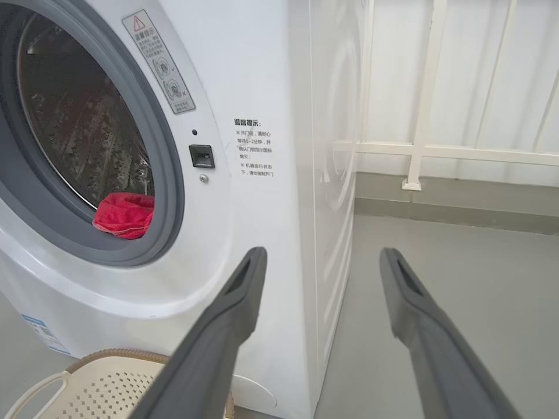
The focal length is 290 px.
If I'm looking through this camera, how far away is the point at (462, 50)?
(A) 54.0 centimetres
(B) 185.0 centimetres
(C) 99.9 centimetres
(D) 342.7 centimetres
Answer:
C
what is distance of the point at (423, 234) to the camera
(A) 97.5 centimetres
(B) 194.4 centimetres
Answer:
A
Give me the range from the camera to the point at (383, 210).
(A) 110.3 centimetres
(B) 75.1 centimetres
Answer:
A
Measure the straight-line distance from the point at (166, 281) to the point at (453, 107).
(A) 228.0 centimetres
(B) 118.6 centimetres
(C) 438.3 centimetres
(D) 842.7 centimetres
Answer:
B
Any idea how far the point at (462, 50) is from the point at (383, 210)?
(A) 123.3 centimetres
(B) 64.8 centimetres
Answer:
B
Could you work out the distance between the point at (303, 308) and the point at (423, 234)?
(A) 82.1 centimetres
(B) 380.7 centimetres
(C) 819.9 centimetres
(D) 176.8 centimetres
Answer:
A
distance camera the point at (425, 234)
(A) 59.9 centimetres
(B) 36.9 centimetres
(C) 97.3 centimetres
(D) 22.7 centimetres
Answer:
C
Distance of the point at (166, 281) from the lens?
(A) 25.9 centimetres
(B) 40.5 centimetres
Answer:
B
